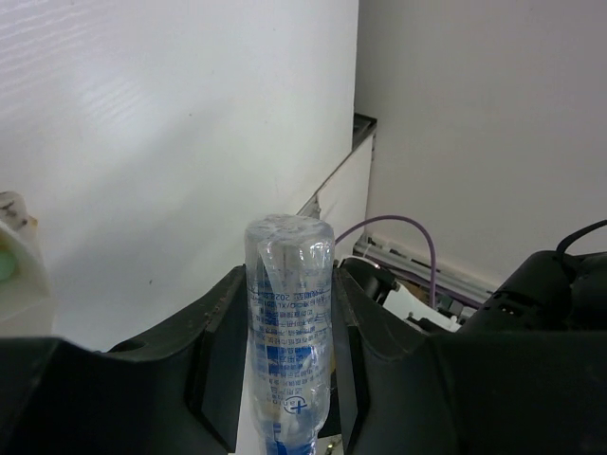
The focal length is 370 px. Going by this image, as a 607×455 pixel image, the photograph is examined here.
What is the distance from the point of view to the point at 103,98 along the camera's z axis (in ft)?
0.80

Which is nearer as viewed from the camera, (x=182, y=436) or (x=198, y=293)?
(x=182, y=436)

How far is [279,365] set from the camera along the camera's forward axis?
142 mm

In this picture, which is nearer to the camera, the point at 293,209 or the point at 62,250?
the point at 62,250

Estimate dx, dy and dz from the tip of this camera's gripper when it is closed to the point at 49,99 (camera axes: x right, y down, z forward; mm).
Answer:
(-144, -94, 66)

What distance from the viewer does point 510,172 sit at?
61.6 centimetres

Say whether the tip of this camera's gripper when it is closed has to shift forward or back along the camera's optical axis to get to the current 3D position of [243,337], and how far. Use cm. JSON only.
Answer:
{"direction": "back", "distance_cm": 2.6}

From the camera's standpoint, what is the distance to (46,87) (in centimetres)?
21.2

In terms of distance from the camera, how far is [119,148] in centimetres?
26.7

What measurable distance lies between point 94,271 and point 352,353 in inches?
10.88

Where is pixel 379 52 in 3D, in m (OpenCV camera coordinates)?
(0.117, -0.283, 0.596)

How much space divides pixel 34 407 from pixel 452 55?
2.041ft

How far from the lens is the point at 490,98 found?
55.3 cm

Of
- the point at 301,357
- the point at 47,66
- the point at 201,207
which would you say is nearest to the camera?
the point at 301,357

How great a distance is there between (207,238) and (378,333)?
1.119 ft

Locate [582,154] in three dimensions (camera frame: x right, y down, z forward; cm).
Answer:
(40.5, -10.9, 54.0)

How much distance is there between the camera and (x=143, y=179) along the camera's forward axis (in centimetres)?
29.5

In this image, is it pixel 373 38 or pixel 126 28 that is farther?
pixel 373 38

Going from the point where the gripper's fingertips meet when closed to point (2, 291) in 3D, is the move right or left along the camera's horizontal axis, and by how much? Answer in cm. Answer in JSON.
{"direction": "left", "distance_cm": 12.0}

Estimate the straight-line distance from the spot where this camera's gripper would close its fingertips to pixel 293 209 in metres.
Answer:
0.40

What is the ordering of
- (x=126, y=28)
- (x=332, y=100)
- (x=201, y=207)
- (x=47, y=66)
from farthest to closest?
(x=332, y=100)
(x=201, y=207)
(x=126, y=28)
(x=47, y=66)

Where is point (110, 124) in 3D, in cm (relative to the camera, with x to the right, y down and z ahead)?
(-13.5, -7.1, 25.3)

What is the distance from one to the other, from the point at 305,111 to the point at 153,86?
0.776ft

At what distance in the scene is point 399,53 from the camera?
0.58 metres

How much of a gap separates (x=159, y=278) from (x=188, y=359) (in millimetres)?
314

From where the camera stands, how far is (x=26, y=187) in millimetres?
222

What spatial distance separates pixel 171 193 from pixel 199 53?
0.12 meters
